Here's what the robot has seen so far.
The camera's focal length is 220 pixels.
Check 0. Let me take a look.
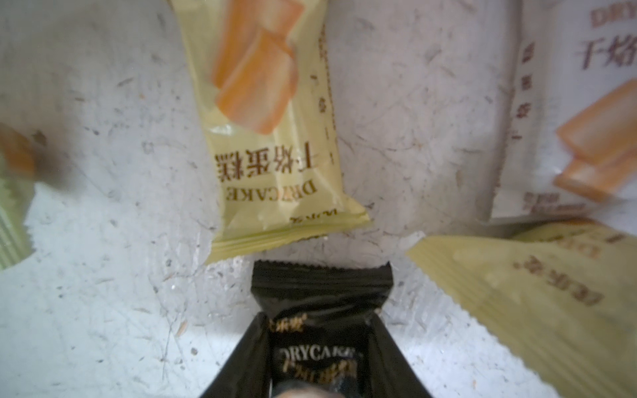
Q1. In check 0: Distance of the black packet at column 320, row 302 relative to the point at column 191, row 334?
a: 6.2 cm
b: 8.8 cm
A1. a

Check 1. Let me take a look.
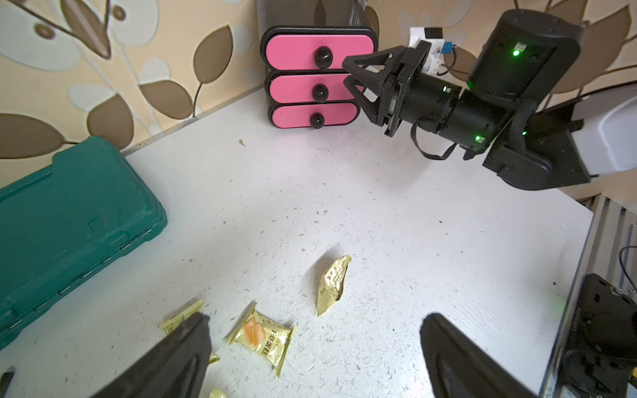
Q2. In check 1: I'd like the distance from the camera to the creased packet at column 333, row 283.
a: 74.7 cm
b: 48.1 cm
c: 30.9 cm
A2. c

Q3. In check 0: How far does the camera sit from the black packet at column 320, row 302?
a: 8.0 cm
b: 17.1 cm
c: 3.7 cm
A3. a

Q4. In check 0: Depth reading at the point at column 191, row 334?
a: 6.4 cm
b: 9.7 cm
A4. b

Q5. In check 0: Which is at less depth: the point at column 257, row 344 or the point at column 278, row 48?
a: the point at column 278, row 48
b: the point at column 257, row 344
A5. a

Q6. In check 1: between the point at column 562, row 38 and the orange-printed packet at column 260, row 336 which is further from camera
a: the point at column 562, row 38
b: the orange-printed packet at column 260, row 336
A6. b

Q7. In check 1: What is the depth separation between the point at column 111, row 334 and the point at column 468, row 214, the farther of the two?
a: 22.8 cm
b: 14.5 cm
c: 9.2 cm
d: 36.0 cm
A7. b

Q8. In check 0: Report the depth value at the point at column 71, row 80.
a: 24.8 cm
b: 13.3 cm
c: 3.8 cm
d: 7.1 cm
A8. d

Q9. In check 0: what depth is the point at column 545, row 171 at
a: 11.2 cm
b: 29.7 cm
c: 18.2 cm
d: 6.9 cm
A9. d

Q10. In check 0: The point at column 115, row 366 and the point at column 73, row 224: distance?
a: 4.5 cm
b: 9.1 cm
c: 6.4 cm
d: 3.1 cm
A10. c

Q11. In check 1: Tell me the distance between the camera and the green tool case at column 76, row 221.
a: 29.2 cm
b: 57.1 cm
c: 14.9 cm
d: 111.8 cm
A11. a

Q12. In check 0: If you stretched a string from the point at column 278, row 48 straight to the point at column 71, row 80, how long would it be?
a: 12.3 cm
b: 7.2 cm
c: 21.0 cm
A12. b

